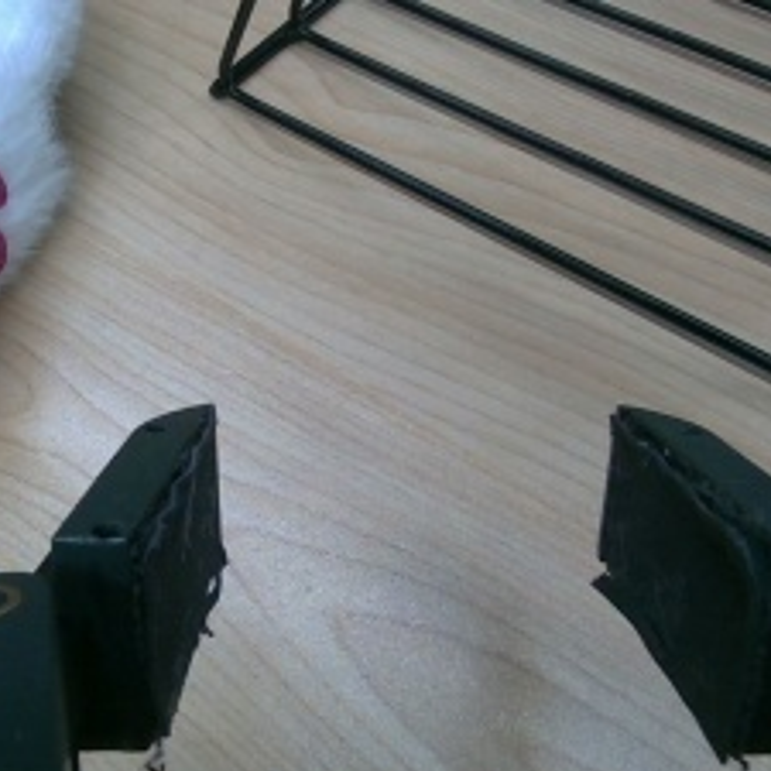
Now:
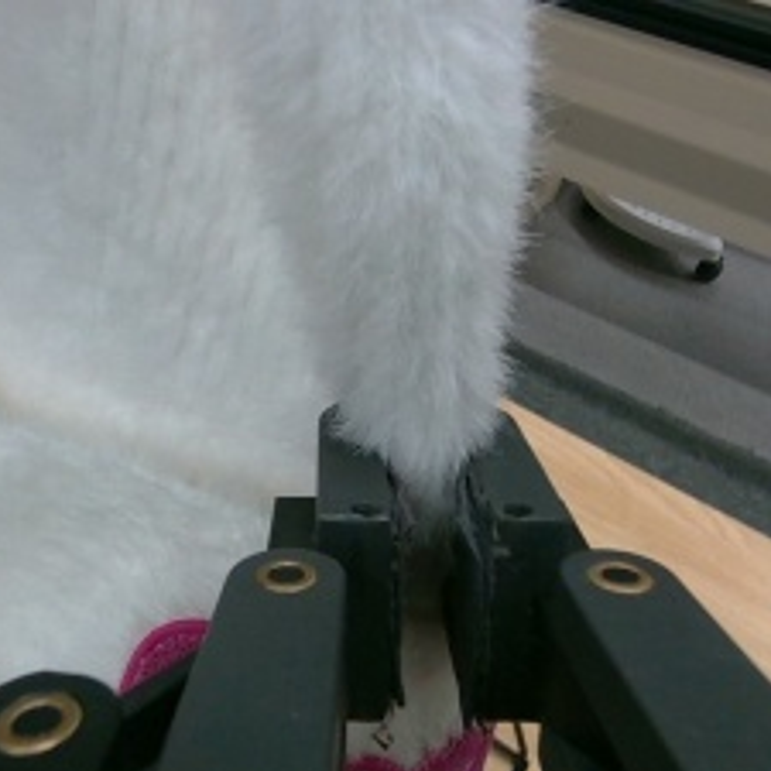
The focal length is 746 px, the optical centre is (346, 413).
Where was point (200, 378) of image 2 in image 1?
out of view
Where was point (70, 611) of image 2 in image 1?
out of view
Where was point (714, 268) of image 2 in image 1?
out of view
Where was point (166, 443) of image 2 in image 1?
out of view
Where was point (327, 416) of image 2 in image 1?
moved
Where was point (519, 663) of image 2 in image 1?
on the gripper
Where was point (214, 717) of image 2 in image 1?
on the gripper
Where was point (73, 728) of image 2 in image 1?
on the gripper
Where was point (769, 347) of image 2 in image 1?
out of view
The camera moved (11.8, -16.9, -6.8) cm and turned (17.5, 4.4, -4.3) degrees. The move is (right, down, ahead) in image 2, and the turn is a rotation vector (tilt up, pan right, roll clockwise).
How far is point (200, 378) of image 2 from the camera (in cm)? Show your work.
Same point in image 1: out of view, so can't triangulate
Depth by eye ≈ 12.3 cm
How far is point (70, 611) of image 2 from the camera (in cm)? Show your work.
Same point in image 1: out of view, so can't triangulate
Depth by eye ≈ 15.8 cm
